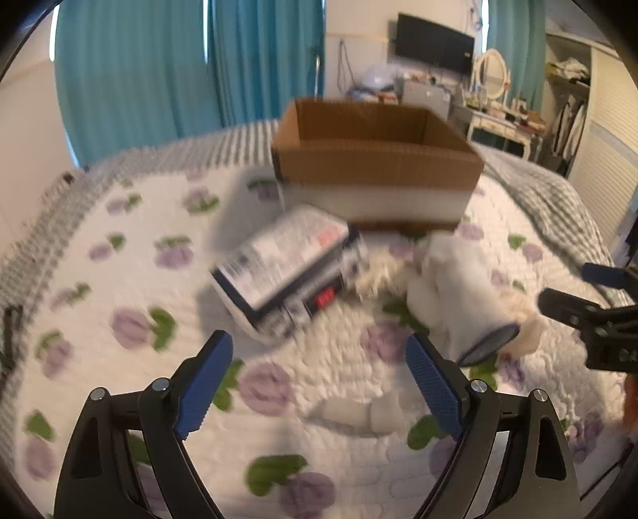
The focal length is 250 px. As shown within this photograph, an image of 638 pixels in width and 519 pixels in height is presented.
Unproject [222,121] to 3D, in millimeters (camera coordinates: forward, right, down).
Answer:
(1743, -808, -1264)

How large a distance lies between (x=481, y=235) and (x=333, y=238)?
0.23m

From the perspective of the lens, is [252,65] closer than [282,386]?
No

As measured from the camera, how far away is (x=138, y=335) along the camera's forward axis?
177mm

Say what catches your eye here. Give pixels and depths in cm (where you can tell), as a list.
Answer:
- open cardboard box (375, 160): 20.1 cm
- monitor (435, 42)
- blue-and-white wrapped pack (287, 272): 17.5 cm

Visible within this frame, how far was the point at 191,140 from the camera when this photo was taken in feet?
1.67

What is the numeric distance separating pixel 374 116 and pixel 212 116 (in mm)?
1861

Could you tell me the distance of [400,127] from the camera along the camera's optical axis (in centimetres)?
32.8

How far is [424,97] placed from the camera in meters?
1.31

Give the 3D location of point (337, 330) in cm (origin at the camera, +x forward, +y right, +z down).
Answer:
(20.3, 1.8, 5.2)

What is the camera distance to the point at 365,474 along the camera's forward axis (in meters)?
0.12

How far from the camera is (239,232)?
0.931 ft

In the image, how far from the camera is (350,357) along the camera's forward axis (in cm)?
18.7

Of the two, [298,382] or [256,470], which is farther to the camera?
[298,382]

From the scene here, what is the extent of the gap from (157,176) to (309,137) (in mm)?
290

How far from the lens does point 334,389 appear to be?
17.3 cm

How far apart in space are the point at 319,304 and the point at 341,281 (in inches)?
0.97

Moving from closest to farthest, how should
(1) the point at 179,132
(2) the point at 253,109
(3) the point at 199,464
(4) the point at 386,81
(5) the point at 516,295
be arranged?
(3) the point at 199,464
(5) the point at 516,295
(1) the point at 179,132
(4) the point at 386,81
(2) the point at 253,109
